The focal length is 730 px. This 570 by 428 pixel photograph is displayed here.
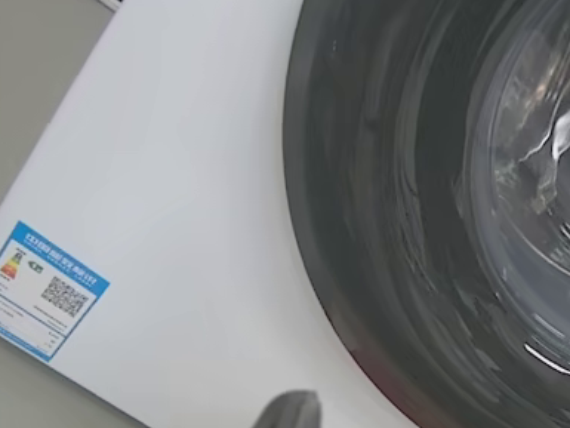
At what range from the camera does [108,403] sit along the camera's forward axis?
2.180ft

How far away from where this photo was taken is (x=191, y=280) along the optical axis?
1.816 feet

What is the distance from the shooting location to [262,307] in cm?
54.5

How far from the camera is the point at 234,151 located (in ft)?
1.64

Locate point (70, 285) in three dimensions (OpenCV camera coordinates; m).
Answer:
(-0.152, 0.055, 0.585)

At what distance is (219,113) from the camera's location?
1.607 ft

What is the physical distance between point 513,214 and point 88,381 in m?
0.37

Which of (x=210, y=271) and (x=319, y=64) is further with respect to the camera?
(x=210, y=271)

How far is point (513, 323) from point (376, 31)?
0.21 m

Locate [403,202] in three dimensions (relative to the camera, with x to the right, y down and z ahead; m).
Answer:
(0.073, -0.008, 0.461)

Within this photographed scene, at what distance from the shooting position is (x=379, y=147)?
45.0 centimetres

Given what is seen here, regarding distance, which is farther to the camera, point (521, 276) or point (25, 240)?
point (25, 240)

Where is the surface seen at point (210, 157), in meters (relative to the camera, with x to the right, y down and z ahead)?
(-0.044, -0.034, 0.506)

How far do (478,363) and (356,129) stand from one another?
17.7 cm

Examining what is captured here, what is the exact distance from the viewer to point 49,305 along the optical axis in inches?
23.61

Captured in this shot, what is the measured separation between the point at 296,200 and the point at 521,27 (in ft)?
0.55

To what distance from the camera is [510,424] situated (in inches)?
19.22

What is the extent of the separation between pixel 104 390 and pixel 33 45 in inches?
19.28

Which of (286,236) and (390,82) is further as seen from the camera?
(286,236)

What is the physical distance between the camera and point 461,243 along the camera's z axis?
18.52 inches

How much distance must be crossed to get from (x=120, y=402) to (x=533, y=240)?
0.36m
